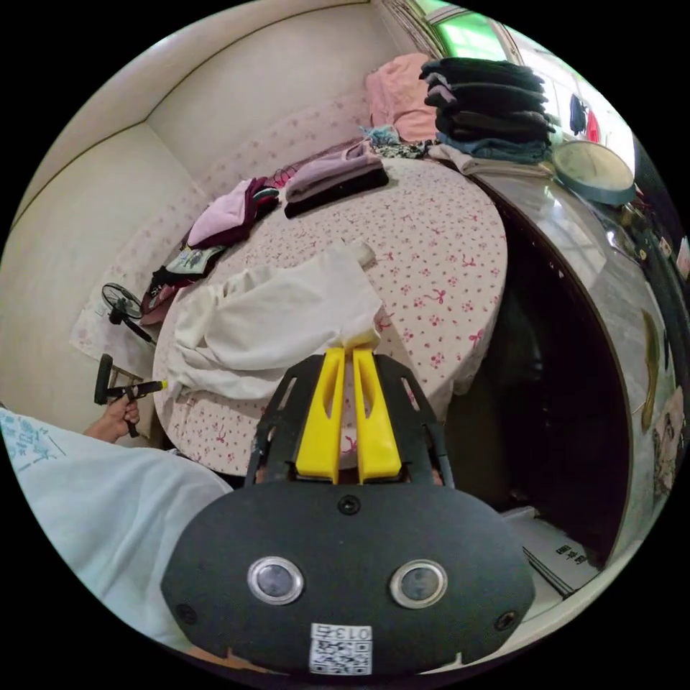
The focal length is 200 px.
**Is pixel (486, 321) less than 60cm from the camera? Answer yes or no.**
Yes.

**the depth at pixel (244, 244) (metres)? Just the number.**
0.689

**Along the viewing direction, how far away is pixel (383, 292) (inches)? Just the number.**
12.8

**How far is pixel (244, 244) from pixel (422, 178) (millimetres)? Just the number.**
698

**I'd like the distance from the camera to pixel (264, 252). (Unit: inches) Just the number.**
22.5

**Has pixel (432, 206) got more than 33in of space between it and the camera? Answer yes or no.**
No.

